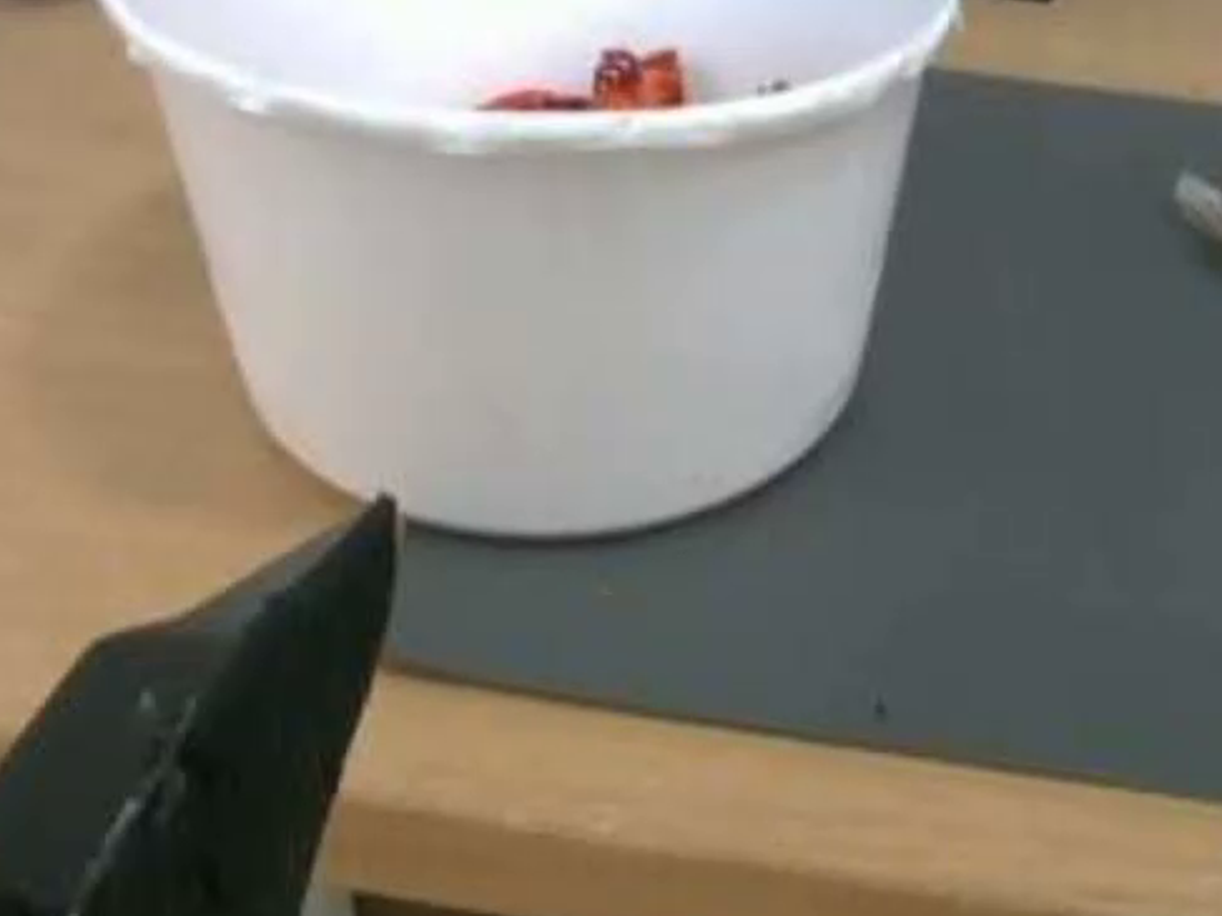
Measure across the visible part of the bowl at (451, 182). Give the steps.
Actual span ≈ 17.7 cm
Edges: (180, 174), (900, 196)
Apparent span = √((900 - 180)² + (196 - 174)²) = 720 px
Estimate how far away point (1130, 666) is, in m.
0.298
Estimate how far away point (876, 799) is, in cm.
26.8
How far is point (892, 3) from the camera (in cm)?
37.3
